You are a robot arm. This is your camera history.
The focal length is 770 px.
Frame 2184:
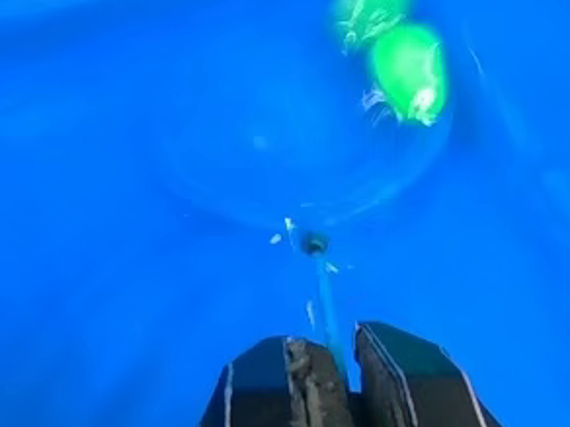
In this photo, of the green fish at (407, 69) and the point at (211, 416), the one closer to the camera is the point at (211, 416).
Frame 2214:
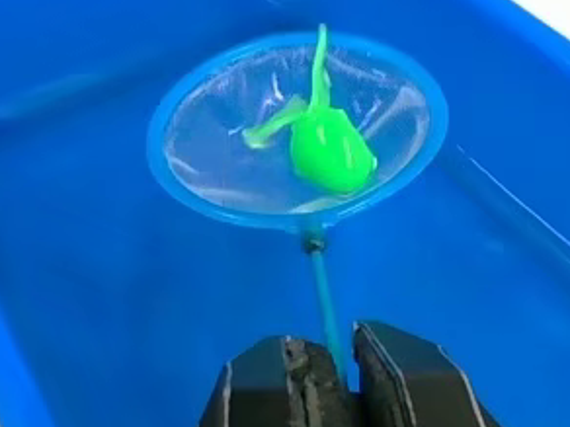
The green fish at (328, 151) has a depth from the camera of 17.8 cm.
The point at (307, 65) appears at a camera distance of 19.3 cm.
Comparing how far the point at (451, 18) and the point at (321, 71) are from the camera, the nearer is the point at (321, 71).
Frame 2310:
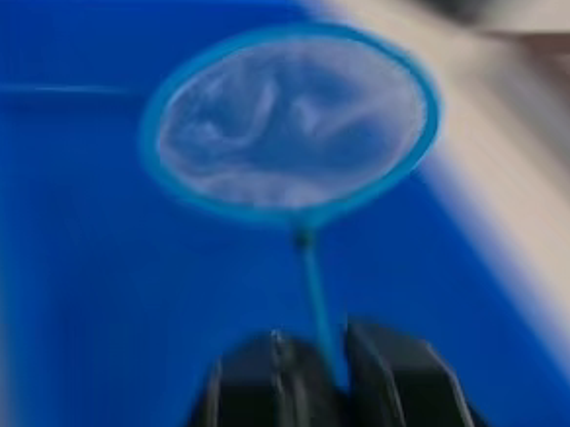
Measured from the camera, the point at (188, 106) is 19.8 cm away.
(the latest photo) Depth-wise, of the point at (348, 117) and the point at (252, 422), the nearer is the point at (252, 422).
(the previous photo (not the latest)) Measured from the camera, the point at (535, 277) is 24.1 cm away.
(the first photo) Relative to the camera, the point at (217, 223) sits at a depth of 15.6 cm.
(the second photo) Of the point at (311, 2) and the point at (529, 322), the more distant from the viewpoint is the point at (311, 2).
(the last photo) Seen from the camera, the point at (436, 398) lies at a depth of 6.9 cm.
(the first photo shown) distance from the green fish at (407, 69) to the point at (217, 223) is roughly 5.4 cm
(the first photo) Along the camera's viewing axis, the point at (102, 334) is 14.1 cm out.
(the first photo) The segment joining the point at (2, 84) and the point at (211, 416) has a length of 12.2 cm.
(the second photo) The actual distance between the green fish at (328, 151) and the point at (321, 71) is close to 2.3 cm.
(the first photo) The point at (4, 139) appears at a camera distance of 16.4 cm.
